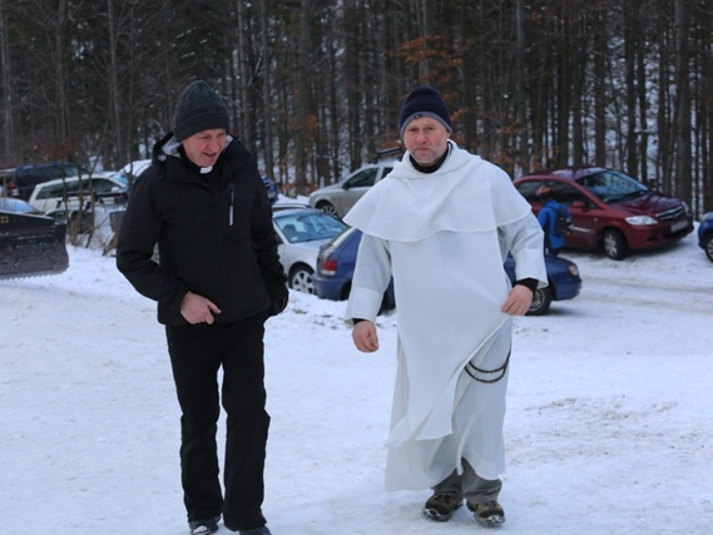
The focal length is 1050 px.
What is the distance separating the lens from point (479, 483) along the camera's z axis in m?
4.73

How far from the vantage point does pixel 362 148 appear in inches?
2076

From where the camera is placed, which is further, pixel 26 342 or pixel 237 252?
pixel 26 342

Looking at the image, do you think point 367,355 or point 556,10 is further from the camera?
point 556,10

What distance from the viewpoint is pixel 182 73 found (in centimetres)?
5054

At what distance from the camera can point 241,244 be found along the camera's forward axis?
443cm

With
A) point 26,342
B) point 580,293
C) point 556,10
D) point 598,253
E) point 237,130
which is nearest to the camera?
point 26,342

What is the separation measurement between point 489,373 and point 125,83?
35047mm

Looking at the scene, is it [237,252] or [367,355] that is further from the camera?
[367,355]

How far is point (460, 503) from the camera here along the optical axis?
4.90 m

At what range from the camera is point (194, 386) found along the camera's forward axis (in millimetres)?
4504

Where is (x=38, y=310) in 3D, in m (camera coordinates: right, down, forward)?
(-3.33, 0.45, 11.04)

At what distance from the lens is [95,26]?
147ft

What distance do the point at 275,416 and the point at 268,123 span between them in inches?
1406

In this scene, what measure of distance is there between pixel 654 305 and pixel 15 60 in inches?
1950

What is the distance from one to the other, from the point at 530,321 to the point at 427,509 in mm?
9463

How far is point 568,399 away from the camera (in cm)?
747

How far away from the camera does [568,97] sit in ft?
119

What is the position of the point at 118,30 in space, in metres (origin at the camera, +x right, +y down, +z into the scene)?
(-6.23, -6.20, 27.56)

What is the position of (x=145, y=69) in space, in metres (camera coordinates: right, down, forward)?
(-8.01, -7.53, 40.06)

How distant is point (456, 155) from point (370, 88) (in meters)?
40.1

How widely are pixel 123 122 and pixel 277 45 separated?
8.17 metres

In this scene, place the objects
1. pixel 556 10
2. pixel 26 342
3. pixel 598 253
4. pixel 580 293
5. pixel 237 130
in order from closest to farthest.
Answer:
pixel 26 342
pixel 580 293
pixel 598 253
pixel 556 10
pixel 237 130
